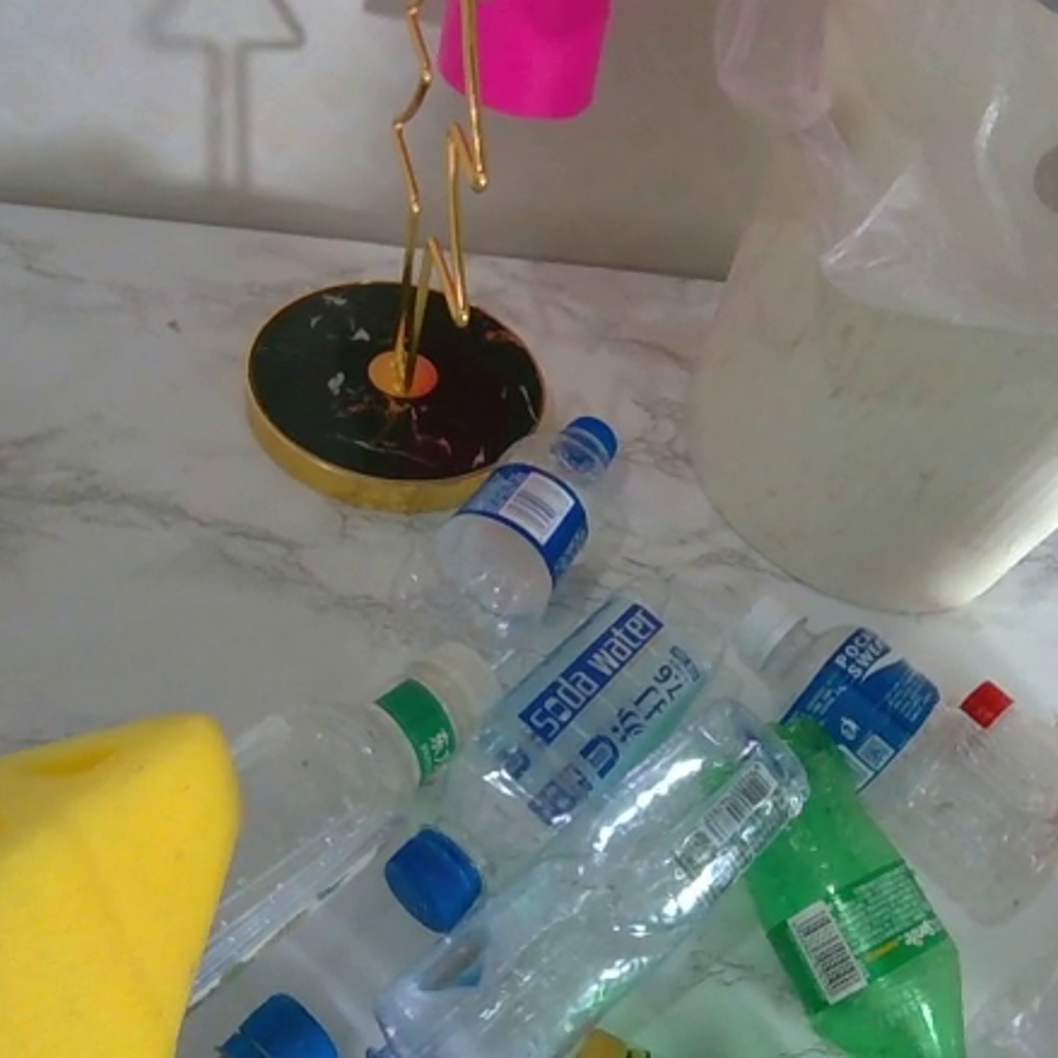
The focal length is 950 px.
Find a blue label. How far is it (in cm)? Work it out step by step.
Pixel: (863, 695)
Edges: (822, 668), (904, 743)
Span in the image = √((904 - 822)² + (743 - 668)²) = 111 px
Actual span ≈ 4.5 cm
Depth = focal length × actual span / span in the image = 950 × 4.5 / 111 = 38.5 cm
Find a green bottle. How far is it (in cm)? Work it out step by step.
Pixel: (863, 948)
Edges: (772, 943), (909, 872)
Span in the image = √((909 - 772)² + (943 - 872)²) = 154 px
Actual span ≈ 5.7 cm
Depth = focal length × actual span / span in the image = 950 × 5.7 / 154 = 35.2 cm
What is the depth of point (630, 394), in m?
0.573
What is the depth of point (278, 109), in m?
0.541
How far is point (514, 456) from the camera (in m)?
0.447
